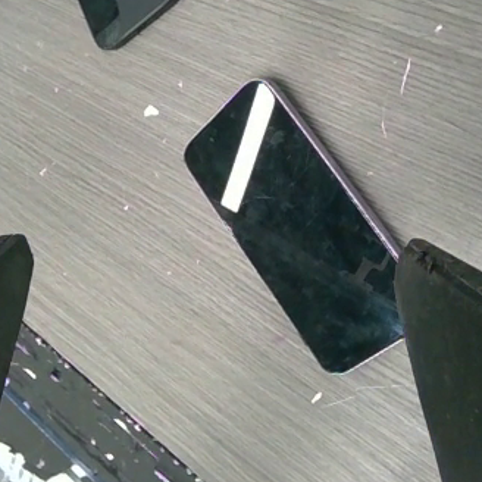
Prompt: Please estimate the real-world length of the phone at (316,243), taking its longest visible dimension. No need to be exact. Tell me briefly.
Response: Around 15 cm long.

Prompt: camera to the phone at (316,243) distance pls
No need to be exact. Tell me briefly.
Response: Approximately 32 cm.

